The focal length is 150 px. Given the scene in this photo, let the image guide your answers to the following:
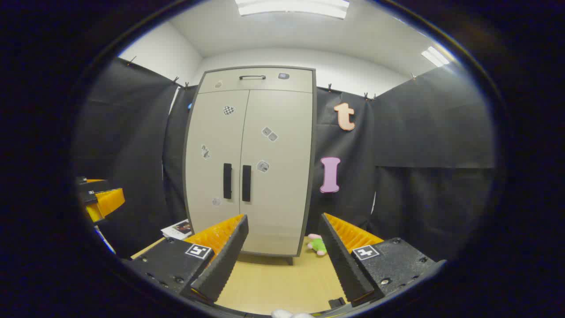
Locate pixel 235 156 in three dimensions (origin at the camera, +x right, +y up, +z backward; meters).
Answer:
(-0.178, 0.026, -0.508)

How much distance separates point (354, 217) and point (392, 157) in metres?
0.688

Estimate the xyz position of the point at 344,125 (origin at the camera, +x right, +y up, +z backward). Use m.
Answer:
(0.523, 0.358, -1.085)

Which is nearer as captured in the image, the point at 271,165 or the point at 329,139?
the point at 271,165

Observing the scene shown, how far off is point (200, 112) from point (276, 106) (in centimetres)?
32.4

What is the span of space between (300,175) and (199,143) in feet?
1.391

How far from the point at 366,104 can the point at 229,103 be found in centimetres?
128.8

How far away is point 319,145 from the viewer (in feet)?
3.510

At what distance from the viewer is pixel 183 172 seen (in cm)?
48.9

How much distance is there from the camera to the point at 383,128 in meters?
0.985

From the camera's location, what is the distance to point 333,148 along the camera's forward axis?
3.544 feet

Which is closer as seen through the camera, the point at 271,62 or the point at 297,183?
the point at 297,183

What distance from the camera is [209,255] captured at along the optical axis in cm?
6.2

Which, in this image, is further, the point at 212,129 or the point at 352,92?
the point at 352,92

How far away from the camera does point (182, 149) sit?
93.0 centimetres

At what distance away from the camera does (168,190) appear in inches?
35.14

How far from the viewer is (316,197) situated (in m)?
1.074
